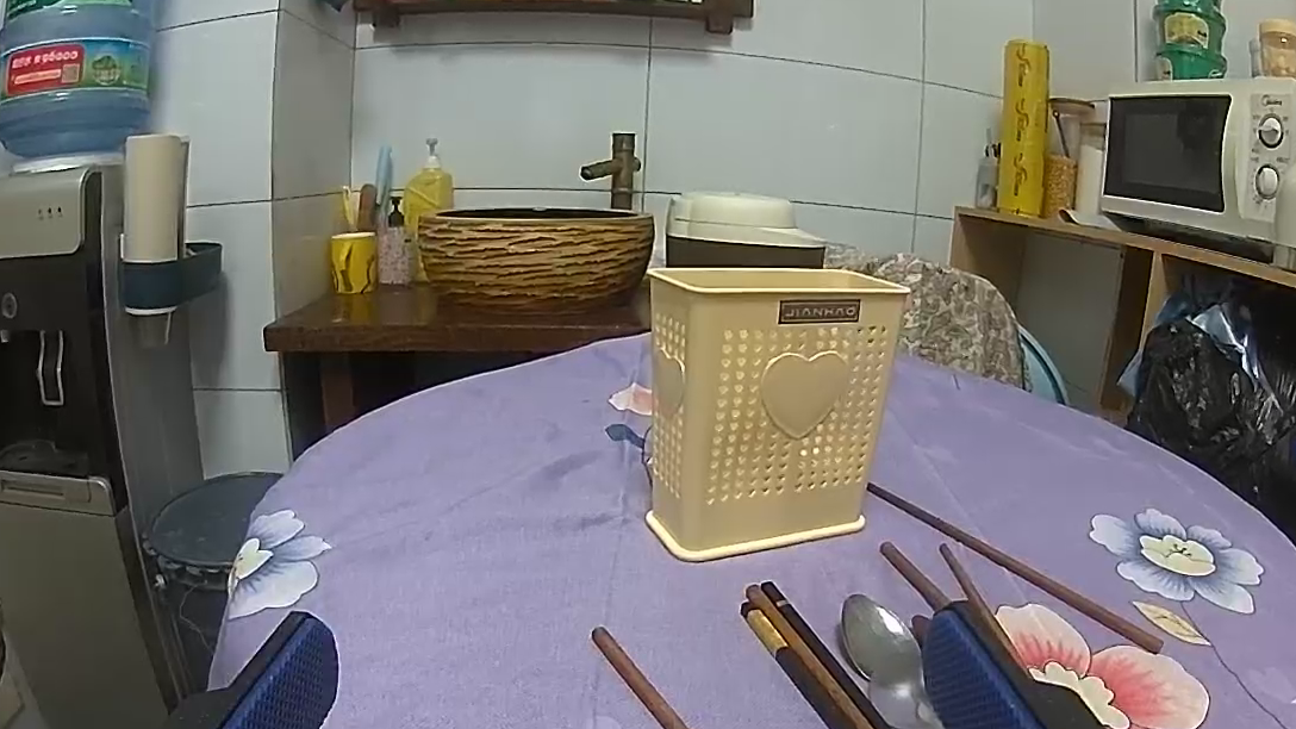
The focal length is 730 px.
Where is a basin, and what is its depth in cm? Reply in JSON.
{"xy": [479, 253], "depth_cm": 101.3}
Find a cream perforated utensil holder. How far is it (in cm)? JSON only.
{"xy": [770, 361], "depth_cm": 37.8}
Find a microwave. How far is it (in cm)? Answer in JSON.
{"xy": [1200, 156], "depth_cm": 81.9}
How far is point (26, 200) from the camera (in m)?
0.666
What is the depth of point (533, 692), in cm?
29.2
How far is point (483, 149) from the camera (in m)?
1.358
